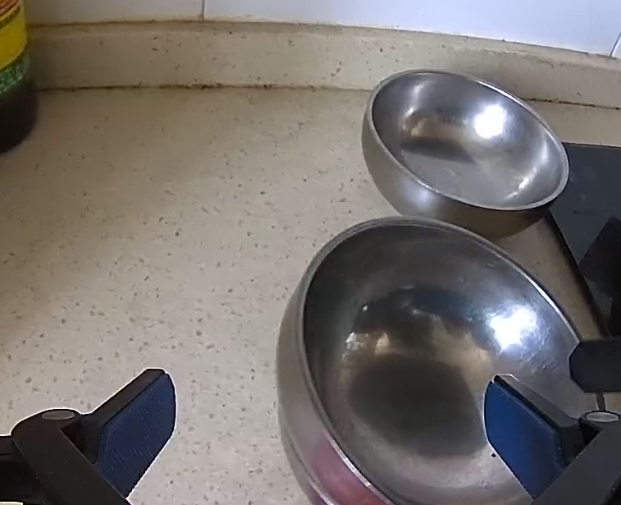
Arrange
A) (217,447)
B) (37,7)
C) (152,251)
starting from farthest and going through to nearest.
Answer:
(37,7) → (152,251) → (217,447)

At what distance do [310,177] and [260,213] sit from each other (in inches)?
1.68

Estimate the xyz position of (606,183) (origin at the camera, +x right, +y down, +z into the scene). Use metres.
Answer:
(0.207, -0.048, 0.396)

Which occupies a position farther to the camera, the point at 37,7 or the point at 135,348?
the point at 37,7

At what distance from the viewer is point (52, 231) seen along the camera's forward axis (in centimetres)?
30.3

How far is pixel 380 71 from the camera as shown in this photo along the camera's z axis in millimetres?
413

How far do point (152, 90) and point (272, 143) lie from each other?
9.2 centimetres

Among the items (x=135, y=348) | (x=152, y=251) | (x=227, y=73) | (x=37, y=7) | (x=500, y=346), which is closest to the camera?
(x=500, y=346)

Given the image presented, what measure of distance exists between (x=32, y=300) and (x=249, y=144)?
0.526 feet

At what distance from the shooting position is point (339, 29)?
39.2cm

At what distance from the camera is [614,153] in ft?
1.388

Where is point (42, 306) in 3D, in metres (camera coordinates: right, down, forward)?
(-0.128, 0.026, 0.274)

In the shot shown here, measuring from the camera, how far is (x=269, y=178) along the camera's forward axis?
351 millimetres

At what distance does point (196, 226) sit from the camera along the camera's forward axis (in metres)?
0.320

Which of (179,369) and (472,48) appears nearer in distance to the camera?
(179,369)

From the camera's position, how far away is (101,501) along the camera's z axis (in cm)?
7.5

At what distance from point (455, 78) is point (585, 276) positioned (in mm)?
141

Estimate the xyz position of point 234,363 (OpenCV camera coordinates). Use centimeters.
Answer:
(-3.4, 5.0, 27.2)

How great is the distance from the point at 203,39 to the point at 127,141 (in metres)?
0.082

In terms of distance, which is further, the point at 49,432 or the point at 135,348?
the point at 135,348

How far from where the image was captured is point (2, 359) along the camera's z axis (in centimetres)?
25.2

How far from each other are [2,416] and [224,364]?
10.3 cm

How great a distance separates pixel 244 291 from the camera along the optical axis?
298mm
